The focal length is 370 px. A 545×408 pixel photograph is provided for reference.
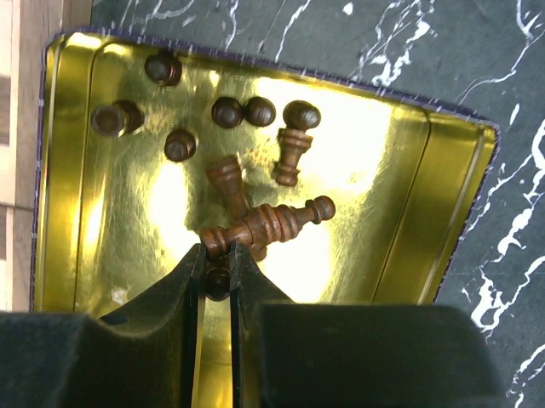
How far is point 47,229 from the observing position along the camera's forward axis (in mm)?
142

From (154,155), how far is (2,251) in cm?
8.7

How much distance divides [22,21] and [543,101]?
24.8 cm

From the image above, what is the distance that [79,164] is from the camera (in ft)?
0.55

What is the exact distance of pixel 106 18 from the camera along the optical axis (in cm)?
16.5

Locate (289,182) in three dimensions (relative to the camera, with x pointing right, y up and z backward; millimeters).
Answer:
(8, 10, -177)

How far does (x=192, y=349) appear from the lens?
0.09m

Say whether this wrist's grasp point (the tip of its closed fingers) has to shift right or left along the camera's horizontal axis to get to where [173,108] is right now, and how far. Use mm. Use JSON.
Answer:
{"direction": "left", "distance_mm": 26}

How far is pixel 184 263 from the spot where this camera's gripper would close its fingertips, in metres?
0.03

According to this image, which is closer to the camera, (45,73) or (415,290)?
(45,73)

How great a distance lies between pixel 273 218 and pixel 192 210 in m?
0.06

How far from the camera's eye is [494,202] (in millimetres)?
216

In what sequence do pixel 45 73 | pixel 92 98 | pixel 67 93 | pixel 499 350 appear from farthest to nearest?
pixel 499 350
pixel 92 98
pixel 67 93
pixel 45 73

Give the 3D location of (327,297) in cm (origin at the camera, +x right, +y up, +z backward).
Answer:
(3.1, -5.4, -21.7)

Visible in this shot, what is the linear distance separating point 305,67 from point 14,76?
5.11 inches

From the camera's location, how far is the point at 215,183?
0.561 feet

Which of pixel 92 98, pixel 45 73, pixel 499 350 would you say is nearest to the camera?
pixel 45 73

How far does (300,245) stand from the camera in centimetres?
20.5

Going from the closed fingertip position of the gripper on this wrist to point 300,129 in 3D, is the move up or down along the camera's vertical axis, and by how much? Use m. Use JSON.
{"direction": "up", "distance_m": 0.052}

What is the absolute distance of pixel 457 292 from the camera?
23.1 cm

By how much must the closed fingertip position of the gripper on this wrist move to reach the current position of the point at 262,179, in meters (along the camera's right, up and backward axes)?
(0.017, 0.032, -0.044)

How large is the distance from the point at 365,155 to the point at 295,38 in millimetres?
68

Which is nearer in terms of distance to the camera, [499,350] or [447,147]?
[447,147]

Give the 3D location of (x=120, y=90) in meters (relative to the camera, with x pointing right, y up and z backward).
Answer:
(-0.072, 0.054, -0.169)

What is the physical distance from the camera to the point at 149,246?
19.4 cm

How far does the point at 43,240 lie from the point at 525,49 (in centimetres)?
23.9

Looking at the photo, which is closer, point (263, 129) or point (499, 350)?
point (263, 129)
